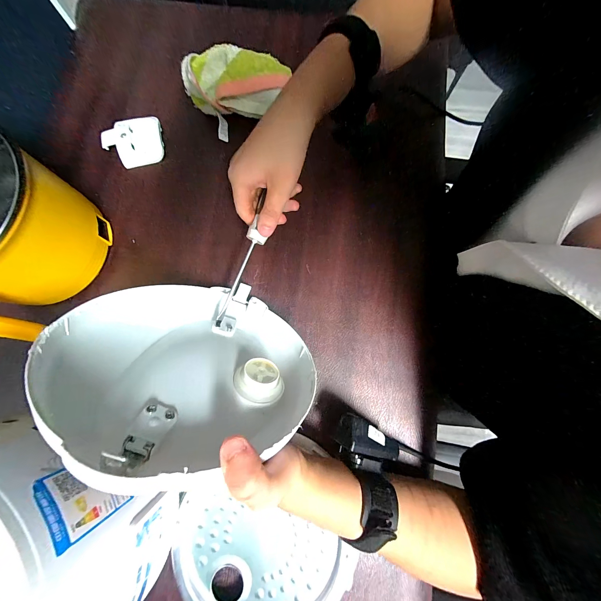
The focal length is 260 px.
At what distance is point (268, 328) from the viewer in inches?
12.00

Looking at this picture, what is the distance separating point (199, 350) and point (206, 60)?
0.394m

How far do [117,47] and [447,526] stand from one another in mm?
840

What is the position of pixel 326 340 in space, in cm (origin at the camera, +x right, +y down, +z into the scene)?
(3.3, 5.1, 32.5)

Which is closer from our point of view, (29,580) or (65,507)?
(29,580)

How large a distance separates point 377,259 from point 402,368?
0.143 metres

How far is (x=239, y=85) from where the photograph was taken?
34.2 centimetres

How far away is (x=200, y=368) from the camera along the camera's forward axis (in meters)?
0.237

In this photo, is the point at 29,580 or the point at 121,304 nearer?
the point at 29,580

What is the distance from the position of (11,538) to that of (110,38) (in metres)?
0.690

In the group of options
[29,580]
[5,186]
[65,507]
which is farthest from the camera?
[5,186]

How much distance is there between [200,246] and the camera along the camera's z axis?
0.354m

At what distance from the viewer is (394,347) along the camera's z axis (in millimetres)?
321

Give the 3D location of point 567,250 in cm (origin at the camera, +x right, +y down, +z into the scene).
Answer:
(14.5, -2.7, 14.0)

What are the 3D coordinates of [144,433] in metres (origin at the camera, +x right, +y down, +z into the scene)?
(-0.099, 0.085, 0.164)

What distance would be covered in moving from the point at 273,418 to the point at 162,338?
0.138m

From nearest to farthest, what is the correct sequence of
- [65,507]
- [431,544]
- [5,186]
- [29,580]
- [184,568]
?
1. [29,580]
2. [65,507]
3. [431,544]
4. [184,568]
5. [5,186]

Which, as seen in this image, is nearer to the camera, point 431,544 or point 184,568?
point 431,544

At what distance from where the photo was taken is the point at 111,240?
1.137 feet

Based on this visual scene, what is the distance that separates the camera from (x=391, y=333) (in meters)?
0.325

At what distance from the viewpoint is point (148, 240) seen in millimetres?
360

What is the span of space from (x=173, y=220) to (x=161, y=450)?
30.4 centimetres

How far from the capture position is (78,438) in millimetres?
157
